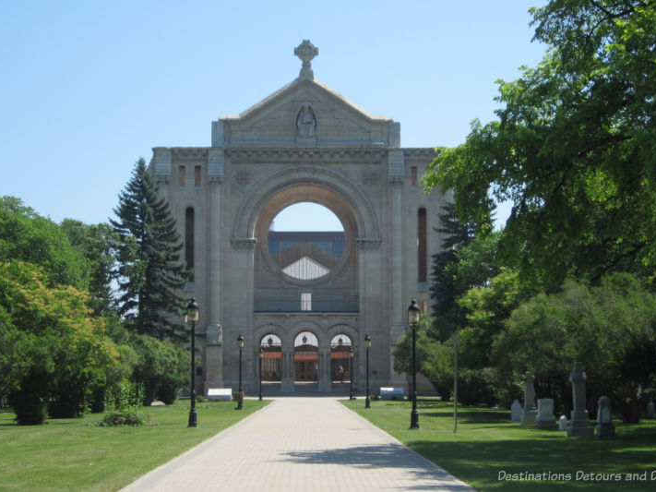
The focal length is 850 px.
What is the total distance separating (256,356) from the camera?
226 ft

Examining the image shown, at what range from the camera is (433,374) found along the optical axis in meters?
48.6

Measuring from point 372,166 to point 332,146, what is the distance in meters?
3.71

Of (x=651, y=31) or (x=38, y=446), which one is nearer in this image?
(x=651, y=31)

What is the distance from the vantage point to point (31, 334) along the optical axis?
32822mm

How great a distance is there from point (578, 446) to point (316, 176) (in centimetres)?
5089

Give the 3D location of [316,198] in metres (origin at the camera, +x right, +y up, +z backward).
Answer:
(-1.05, 4.21, -74.53)

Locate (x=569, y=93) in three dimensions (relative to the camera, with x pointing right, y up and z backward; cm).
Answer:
(552, 348, -1930)

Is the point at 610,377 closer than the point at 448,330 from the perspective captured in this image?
Yes

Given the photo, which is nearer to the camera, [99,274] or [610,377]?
[610,377]

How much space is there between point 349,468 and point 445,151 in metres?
10.6

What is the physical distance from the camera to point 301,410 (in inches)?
1701

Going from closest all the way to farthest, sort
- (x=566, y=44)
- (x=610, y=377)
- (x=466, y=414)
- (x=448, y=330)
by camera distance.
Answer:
(x=566, y=44) → (x=610, y=377) → (x=466, y=414) → (x=448, y=330)

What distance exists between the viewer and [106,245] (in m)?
59.5

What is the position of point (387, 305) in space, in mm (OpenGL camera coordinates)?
(4840, -4839, -69491)

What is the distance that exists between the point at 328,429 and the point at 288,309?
4459 cm

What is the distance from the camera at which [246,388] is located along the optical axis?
2707 inches

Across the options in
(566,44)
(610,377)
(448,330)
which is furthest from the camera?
(448,330)

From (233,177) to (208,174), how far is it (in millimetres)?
2159

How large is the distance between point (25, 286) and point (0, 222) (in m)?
14.3

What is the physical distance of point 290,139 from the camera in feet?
233

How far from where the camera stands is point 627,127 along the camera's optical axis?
18315 millimetres

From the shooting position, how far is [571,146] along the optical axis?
18397 millimetres
